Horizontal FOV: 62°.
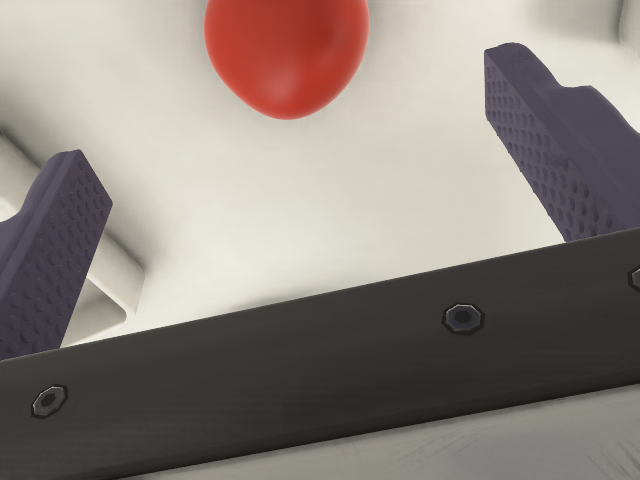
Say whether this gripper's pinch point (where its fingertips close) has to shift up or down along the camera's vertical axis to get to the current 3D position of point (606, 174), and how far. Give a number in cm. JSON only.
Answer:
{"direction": "down", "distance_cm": 1.9}

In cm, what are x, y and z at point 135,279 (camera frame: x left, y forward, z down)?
(10.0, 29.1, 2.1)

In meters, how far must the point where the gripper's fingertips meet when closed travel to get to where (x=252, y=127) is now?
0.11

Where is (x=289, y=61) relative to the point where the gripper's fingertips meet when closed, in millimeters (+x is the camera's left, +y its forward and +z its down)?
(0, 25, -28)

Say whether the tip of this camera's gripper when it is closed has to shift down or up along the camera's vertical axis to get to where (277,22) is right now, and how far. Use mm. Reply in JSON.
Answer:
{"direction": "up", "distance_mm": 39}

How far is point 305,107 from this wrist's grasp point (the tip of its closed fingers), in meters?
0.04

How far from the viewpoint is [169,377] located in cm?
6.4

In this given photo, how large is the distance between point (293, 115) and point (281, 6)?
3.8cm

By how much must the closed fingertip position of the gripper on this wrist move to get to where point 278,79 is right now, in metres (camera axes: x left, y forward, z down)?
(0.004, 0.030, -0.023)

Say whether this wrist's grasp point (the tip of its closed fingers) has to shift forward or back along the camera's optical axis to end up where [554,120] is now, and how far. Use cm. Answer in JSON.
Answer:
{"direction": "back", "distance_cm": 4.2}

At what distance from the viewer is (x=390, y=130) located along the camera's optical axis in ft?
0.85

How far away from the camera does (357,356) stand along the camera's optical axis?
60 millimetres

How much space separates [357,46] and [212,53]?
5.2cm

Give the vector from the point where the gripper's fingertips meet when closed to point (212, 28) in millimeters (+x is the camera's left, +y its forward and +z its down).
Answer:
(27, 37, -43)

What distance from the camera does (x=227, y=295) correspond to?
326 mm

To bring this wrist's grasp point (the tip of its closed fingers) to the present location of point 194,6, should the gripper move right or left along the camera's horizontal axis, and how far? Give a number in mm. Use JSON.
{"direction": "left", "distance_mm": 41}

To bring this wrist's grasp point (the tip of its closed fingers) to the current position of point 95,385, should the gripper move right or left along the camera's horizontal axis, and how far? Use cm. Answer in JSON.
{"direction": "left", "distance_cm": 1.7}

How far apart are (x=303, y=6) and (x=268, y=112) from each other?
0.130 ft

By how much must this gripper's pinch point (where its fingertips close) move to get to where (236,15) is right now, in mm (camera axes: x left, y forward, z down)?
(18, 28, -44)

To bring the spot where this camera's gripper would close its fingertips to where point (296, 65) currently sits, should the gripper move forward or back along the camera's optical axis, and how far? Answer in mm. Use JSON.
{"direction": "forward", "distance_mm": 26}
